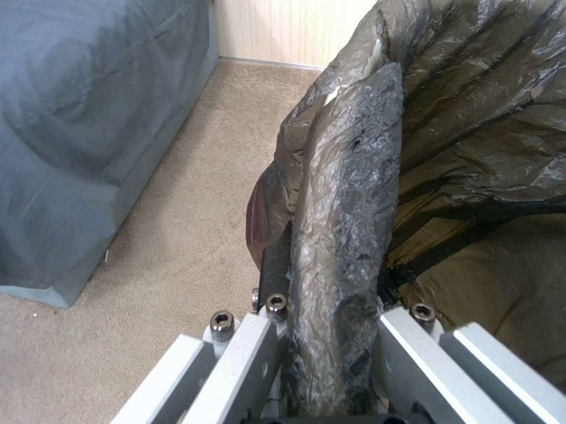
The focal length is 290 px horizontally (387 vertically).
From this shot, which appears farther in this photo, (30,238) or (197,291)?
(197,291)

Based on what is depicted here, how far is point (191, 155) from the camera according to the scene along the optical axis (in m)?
0.779

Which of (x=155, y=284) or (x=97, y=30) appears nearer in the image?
(x=97, y=30)

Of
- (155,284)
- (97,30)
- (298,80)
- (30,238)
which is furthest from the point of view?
(298,80)

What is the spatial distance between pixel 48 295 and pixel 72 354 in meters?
0.098

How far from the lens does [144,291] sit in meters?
0.569

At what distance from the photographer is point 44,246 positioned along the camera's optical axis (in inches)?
16.17

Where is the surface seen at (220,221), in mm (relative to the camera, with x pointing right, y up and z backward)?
(-142, -13, -660)

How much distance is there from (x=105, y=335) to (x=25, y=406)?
129 mm

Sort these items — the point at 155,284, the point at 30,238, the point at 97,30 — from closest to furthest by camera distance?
the point at 30,238, the point at 97,30, the point at 155,284

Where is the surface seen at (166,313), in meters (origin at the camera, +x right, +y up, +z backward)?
(-0.221, -0.142, -0.546)

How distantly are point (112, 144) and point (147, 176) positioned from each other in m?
0.201

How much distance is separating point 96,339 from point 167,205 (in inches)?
10.19

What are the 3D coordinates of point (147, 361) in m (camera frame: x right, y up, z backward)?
(-0.235, -0.194, -0.498)

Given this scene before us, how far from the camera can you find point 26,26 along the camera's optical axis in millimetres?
460

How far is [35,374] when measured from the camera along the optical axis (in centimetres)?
48.9

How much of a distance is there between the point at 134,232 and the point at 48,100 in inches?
11.41

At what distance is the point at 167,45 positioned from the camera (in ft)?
2.102

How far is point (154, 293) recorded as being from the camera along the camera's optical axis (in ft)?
1.862

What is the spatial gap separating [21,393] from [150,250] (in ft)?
0.872

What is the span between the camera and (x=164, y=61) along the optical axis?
0.638m

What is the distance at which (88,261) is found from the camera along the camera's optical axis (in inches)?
22.28

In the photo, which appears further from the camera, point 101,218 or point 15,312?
point 15,312
